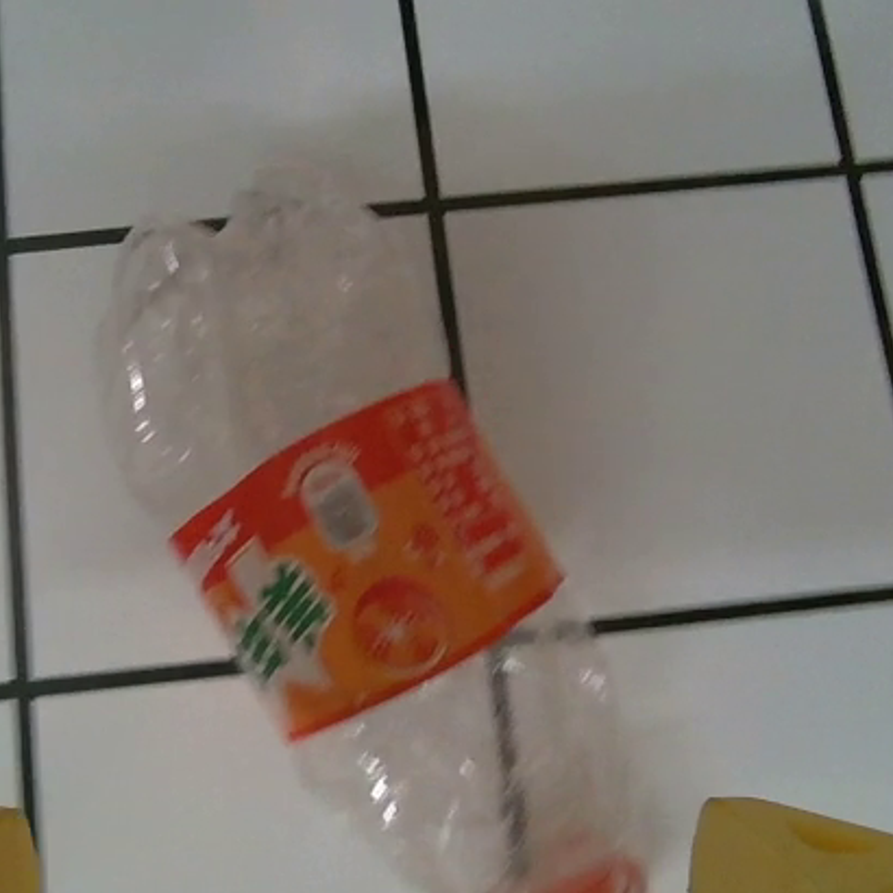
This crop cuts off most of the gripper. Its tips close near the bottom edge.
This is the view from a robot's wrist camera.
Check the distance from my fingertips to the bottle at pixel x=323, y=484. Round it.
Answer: Estimated at 0.06 metres.
